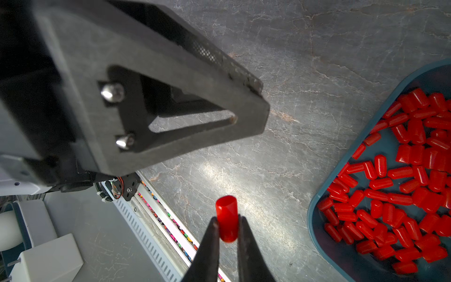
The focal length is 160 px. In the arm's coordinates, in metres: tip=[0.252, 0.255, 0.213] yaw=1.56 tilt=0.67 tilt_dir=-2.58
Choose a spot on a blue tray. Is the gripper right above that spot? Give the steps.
Blue tray: pixel (359, 267)
Spot straight below the gripper: (227, 227)
Offset right in the image ≈ 0.110 m
Offset up in the image ≈ -0.094 m
Image right, in the arm's axes = (cos(yaw), sin(yaw)) = (cos(1.56), sin(1.56)) = (0.011, 1.000)
Image up, in the arm's axes = (-sin(yaw), cos(yaw)) = (-1.000, 0.011)
Move = offset right × image right + offset up × image up = 0.110 × (0.011, 1.000) + (-0.094) × (-1.000, 0.011) = (0.095, 0.109) m
Goal = tip + move = (0.252, 0.255) + (0.095, 0.109) = (0.347, 0.364) m
Length of the move = √(0.095² + 0.109²) = 0.145 m
Lined up (within 0.02 m)? 0.145 ≥ 0.02, so no
